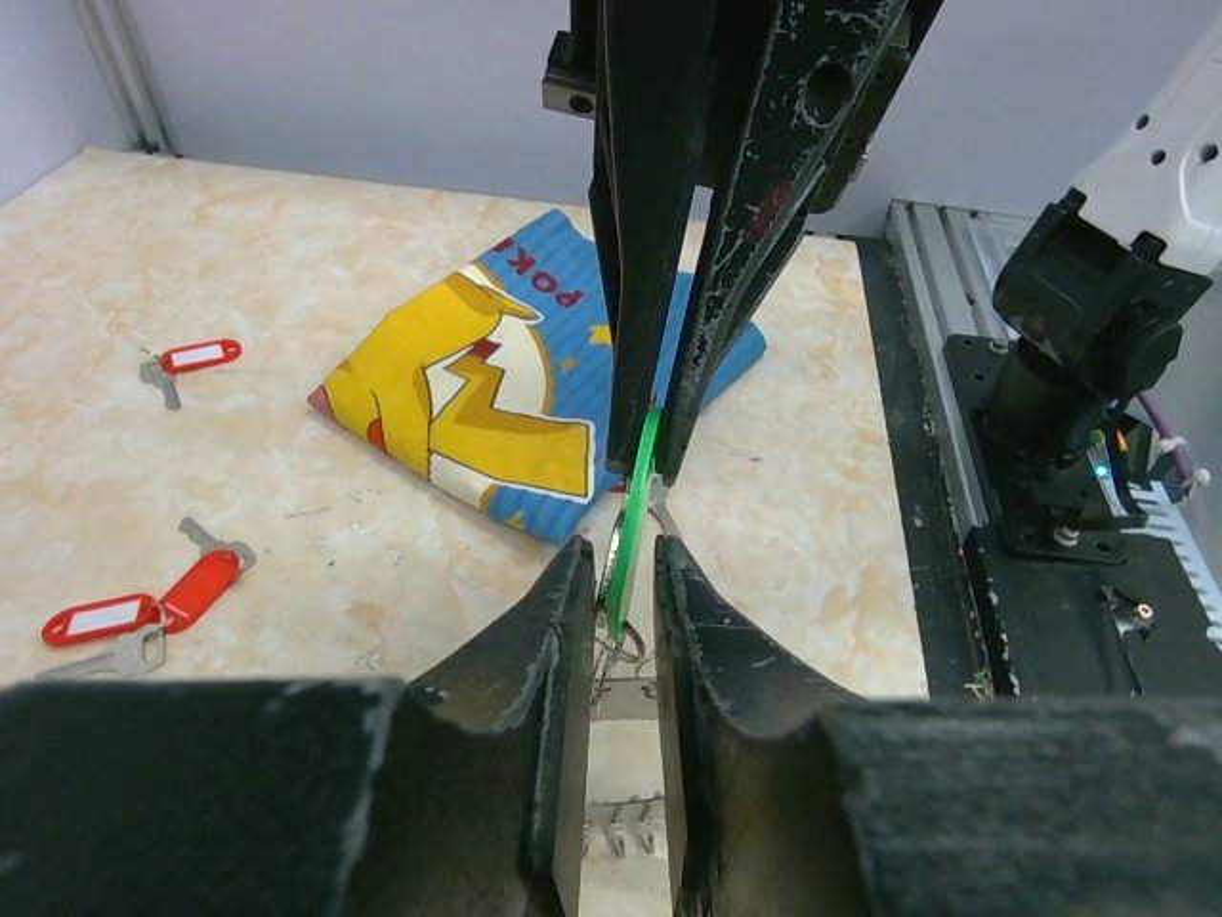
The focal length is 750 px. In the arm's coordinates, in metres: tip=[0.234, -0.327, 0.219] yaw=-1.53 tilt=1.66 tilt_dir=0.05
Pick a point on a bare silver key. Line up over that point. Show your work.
Bare silver key: at (138, 650)
Spot straight below the gripper: (625, 555)
Error right in the picture ≈ -0.227 m
Error up in the picture ≈ 0.085 m, ignoring height (the point only appears below the landing spot because of the viewpoint)
Picture right, in the arm's axes = (cos(yaw), sin(yaw)) = (cos(-1.53), sin(-1.53)) = (0.041, -0.999)
Picture up, in the arm's axes = (-sin(yaw), cos(yaw)) = (0.999, 0.041)
Move = error right × picture right + error up × picture up = -0.227 × (0.041, -0.999) + 0.085 × (0.999, 0.041) = (0.076, 0.230) m
Goal = tip + move = (0.234, -0.327) + (0.076, 0.230) = (0.310, -0.097) m
Distance to move = √(0.076² + 0.230²) = 0.242 m
Lined up to begin with (within 0.02 m)? 0.242 ≥ 0.02, so no
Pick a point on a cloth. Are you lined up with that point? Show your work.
Cloth: at (478, 383)
Spot straight below the gripper: (625, 555)
Error right in the picture ≈ -0.092 m
Error up in the picture ≈ 0.261 m
Picture right, in the arm's axes = (cos(yaw), sin(yaw)) = (cos(-1.53), sin(-1.53)) = (0.041, -0.999)
Picture up, in the arm's axes = (-sin(yaw), cos(yaw)) = (0.999, 0.041)
Move = error right × picture right + error up × picture up = -0.092 × (0.041, -0.999) + 0.261 × (0.999, 0.041) = (0.257, 0.103) m
Goal = tip + move = (0.234, -0.327) + (0.257, 0.103) = (0.491, -0.224) m
Distance to move = √(0.257² + 0.103²) = 0.277 m
Lined up (within 0.02 m)? 0.277 ≥ 0.02, so no
